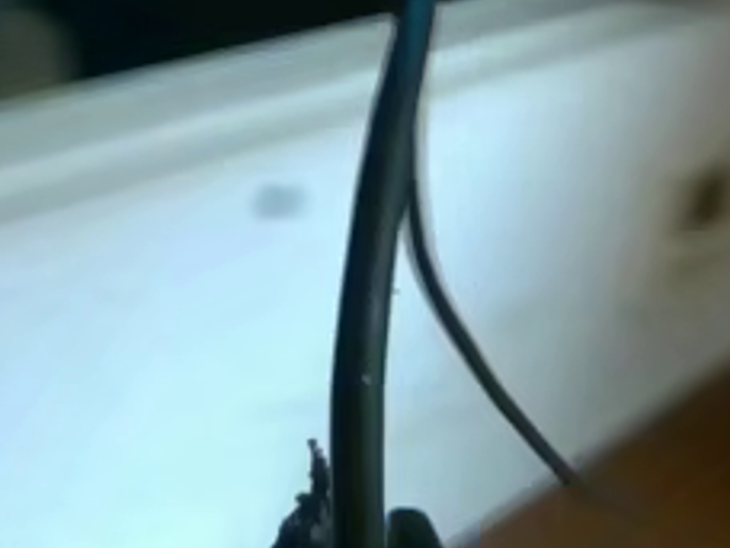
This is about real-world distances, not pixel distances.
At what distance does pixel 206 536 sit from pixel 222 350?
11.5cm

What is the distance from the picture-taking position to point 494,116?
0.60 m

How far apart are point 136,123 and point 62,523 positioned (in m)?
0.19

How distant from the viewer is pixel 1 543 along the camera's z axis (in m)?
0.48

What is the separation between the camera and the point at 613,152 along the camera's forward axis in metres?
0.71

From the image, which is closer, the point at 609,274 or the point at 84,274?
the point at 84,274

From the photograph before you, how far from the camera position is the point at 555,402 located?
2.597 ft

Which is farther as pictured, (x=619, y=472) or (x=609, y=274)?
(x=619, y=472)

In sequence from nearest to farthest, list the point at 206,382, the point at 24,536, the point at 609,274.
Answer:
1. the point at 24,536
2. the point at 206,382
3. the point at 609,274

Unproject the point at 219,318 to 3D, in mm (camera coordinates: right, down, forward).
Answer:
(-71, 21, 516)

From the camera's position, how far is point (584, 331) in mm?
780

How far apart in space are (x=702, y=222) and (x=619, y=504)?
23.5 cm

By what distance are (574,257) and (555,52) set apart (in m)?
0.16

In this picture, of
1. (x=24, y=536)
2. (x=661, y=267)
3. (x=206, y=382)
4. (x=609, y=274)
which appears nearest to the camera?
(x=24, y=536)

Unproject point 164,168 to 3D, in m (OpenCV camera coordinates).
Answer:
(-0.088, -0.048, 0.461)

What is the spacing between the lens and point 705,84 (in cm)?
75.9

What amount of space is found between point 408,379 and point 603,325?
21.5 centimetres

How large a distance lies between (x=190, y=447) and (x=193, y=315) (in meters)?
0.08

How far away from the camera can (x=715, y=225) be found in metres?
0.87

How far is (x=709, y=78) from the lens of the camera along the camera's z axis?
75.9 cm

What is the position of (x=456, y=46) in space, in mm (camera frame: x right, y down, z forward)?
(52, -130, 583)

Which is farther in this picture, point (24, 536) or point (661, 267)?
point (661, 267)

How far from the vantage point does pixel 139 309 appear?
1.569 ft
